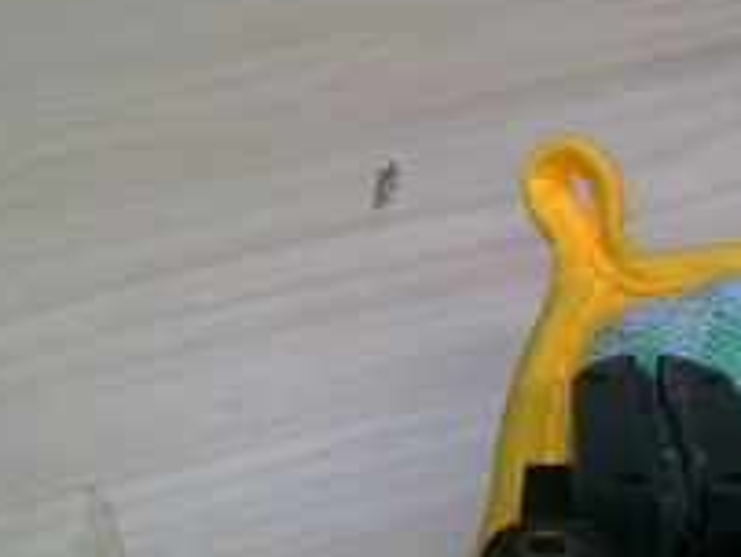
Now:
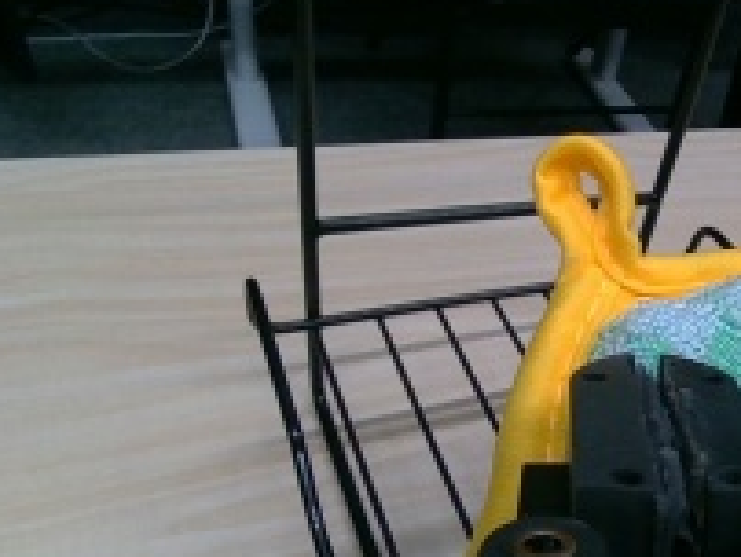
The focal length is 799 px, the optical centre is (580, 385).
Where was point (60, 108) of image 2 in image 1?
out of view
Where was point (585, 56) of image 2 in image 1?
out of view
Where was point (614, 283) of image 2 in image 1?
moved
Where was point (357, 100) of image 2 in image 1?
out of view
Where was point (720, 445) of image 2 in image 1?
on the gripper
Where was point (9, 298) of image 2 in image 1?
out of view
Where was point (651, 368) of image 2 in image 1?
moved
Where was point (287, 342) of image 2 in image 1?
out of view
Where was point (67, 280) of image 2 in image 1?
out of view
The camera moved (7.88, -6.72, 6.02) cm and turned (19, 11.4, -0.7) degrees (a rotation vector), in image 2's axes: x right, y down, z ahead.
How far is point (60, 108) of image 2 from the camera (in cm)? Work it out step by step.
Same point in image 1: out of view, so can't triangulate
Depth by eye ≈ 132.2 cm
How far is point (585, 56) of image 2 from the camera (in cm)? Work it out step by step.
Same point in image 1: out of view, so can't triangulate
Depth by eye ≈ 174.4 cm
